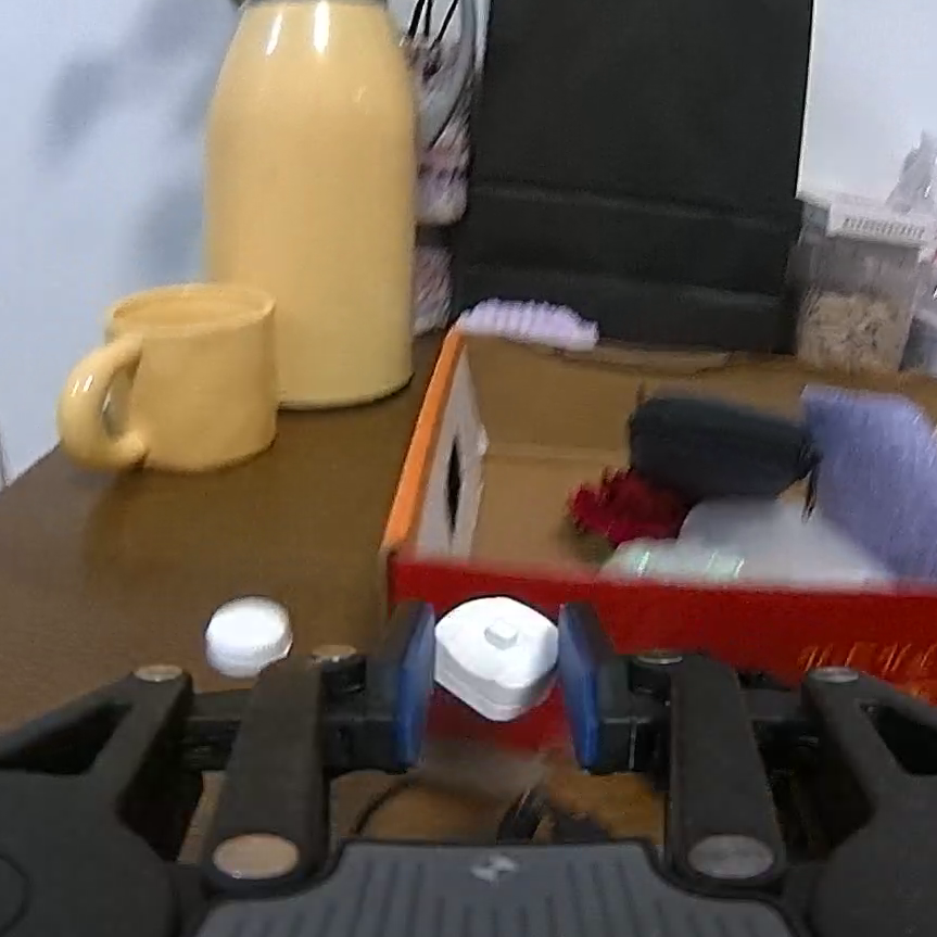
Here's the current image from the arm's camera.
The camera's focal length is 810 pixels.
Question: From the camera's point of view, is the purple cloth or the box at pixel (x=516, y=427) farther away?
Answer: Of the two, the box at pixel (x=516, y=427) and the purple cloth, the farther is the box.

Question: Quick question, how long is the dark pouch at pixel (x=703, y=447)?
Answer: Along its longest axis, the dark pouch at pixel (x=703, y=447) measures 68 mm.

